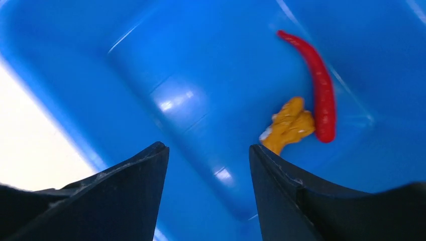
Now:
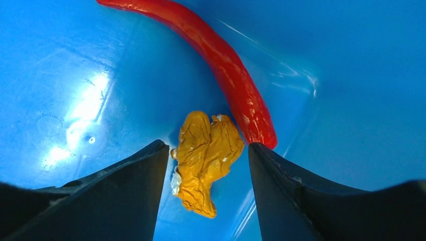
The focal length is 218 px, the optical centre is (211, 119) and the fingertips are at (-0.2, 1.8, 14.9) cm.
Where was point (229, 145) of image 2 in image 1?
[305, 126]
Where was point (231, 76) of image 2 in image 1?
[324, 94]
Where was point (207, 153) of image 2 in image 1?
[291, 124]
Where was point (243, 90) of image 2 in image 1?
[326, 104]
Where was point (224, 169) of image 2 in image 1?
[297, 138]
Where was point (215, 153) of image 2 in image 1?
[296, 126]
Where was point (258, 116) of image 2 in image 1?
[329, 121]
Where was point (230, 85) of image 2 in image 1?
[320, 99]
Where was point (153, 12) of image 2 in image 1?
[299, 46]
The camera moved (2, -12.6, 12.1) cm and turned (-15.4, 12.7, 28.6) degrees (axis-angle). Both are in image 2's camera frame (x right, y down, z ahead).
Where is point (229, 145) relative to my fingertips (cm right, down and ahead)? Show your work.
In image 1: (305, 126)
Lens distortion: small
Without the rotation = (305, 126) rotated by (15.4, -12.7, -28.6) degrees = (235, 36)
Shift in y = 36 - 145 = -109 px
Pixels from centre = 36 - 119 = -83 px
Depth = (focal length * move down - pixels from centre * move ahead) / shift = (218 * (-12.6) - (-83) * 12.1) / (-109) = (-2746.8 - (-1004.3)) / (-109) = -1742.5 / (-109) = 16.0 cm
Right of the camera = (x - centre x) * depth / focal length = (229 - 211) * 16.0 / 218 = 1.3 cm
Down from the camera = (y - centre y) * depth / focal length = (145 - 119) * 16.0 / 218 = 1.9 cm
Offset = (right, down, depth) - fingertips = (1.3, 1.9, 16.0) - (-0.2, 1.8, 14.9) = (1.5, 0.1, 1.1) cm
If I closed now, would that point be between the fingertips? maybe
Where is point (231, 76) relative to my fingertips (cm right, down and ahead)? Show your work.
In image 1: (324, 94)
Lens distortion: small
Without the rotation = (324, 94) rotated by (15.4, -12.7, -28.6) degrees = (238, -4)
Shift in y = -4 - 76 = -80 px
Pixels from centre = -4 - 119 = -123 px
Depth = (focal length * move down - pixels from centre * move ahead) / shift = (218 * (-12.6) - (-123) * 12.1) / (-80) = (-2746.8 - (-1488.3)) / (-80) = -1258.5 / (-80) = 15.7 cm
Right of the camera = (x - centre x) * depth / focal length = (231 - 211) * 15.7 / 218 = 1.4 cm
Down from the camera = (y - centre y) * depth / focal length = (76 - 119) * 15.7 / 218 = -3.1 cm
Offset = (right, down, depth) - fingertips = (1.4, -3.1, 15.7) - (-0.2, 1.8, 14.9) = (1.6, -4.9, 0.8) cm
If I closed now, would that point be between the fingertips? no
